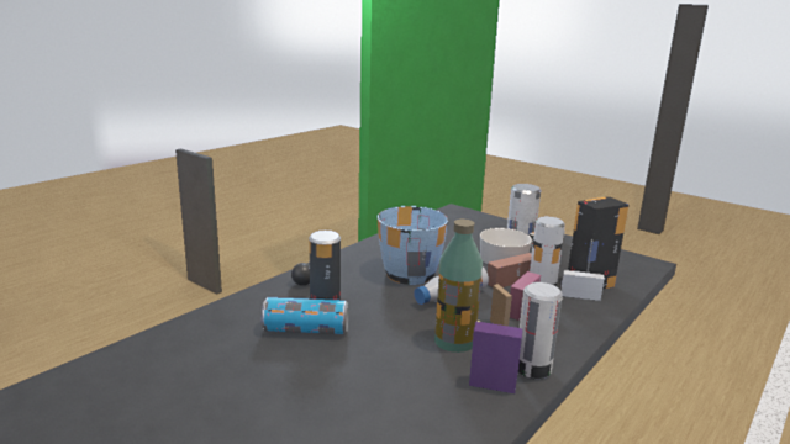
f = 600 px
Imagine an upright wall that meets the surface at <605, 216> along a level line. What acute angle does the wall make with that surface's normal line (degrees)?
90 degrees

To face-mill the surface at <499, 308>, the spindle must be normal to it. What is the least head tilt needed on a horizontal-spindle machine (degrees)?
1 degree

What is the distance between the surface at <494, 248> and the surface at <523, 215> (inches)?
6.5 inches

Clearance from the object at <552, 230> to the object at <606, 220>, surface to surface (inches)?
1.0 inches

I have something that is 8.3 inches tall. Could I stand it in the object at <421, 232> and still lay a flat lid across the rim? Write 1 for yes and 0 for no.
0

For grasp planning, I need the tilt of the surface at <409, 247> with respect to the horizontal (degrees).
84 degrees

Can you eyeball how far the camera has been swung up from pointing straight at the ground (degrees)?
70 degrees

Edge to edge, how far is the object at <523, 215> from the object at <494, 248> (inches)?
2.2 inches

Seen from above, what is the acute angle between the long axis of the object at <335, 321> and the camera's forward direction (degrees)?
90 degrees

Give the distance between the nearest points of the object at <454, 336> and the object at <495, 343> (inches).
2.4 inches

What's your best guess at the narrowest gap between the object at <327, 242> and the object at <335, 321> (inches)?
1.2 inches

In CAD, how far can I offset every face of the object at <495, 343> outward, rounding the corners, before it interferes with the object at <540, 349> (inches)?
0.7 inches

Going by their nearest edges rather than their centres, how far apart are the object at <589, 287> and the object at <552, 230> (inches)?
0.5 inches

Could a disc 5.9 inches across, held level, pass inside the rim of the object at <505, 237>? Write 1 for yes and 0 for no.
0

